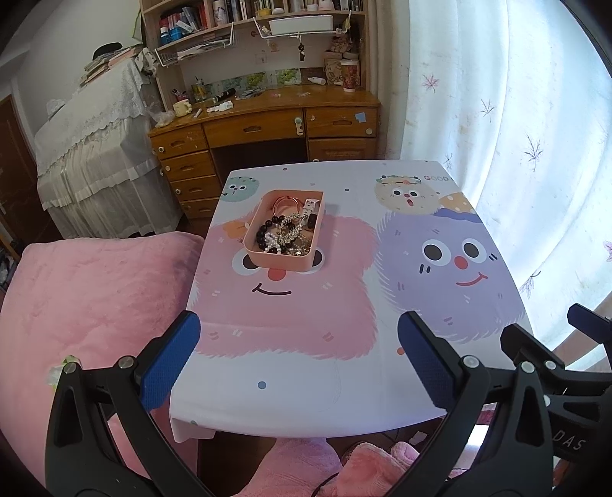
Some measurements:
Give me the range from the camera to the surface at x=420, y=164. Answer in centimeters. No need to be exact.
Estimated at 64 cm.
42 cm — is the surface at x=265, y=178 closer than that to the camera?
no
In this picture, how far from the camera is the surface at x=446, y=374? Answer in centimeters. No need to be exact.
Looks like 6 cm.
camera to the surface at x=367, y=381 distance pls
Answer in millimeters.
Maybe 284 mm.
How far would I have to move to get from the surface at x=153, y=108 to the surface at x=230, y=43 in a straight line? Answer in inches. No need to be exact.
Approximately 24 in.
